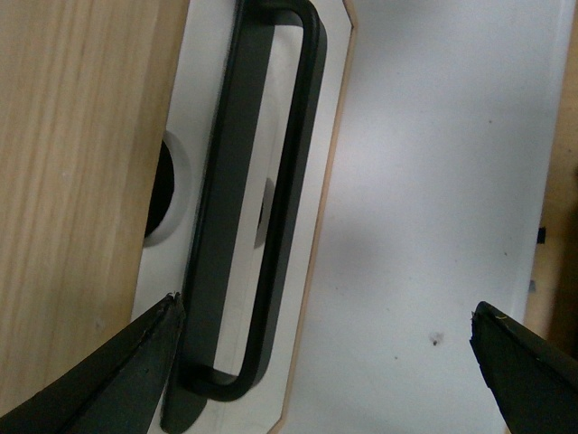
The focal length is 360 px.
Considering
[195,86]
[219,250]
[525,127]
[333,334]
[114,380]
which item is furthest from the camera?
[333,334]

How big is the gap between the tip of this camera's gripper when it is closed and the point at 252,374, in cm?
6.3

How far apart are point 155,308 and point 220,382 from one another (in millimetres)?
72

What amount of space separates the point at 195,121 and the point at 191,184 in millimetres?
24

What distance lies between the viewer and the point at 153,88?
0.110 metres

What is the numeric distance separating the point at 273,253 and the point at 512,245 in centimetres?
18.9

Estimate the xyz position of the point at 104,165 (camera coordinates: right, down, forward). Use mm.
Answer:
(-57, -18, 112)

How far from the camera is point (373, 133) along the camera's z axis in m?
0.289

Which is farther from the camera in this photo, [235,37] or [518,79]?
[518,79]

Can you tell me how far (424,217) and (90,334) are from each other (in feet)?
0.763

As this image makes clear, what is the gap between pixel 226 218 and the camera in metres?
0.157

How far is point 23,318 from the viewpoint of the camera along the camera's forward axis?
0.389 feet

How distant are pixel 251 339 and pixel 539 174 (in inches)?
8.89

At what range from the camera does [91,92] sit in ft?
0.367

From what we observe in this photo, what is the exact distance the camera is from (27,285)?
0.390 feet

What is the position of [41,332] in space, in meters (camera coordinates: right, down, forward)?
(-0.080, 0.036, 0.116)

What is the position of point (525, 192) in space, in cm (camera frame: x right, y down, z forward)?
(16.4, -2.1, 24.8)

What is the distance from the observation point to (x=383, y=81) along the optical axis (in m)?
0.288

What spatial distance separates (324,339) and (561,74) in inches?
10.13

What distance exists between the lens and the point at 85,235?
0.374 ft

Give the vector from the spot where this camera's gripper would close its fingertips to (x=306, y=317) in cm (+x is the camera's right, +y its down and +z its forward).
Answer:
(0.6, 5.8, 19.9)

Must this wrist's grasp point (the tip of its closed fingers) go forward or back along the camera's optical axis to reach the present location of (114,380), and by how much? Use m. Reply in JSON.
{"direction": "back", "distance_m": 0.031}

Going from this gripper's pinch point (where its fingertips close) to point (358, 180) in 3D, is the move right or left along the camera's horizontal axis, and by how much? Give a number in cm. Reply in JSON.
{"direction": "right", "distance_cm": 4.8}

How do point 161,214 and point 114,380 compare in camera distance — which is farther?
point 161,214

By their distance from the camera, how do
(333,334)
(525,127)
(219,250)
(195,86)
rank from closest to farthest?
(195,86) → (219,250) → (525,127) → (333,334)

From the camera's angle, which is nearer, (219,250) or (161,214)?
(161,214)

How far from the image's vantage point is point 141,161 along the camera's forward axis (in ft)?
0.364
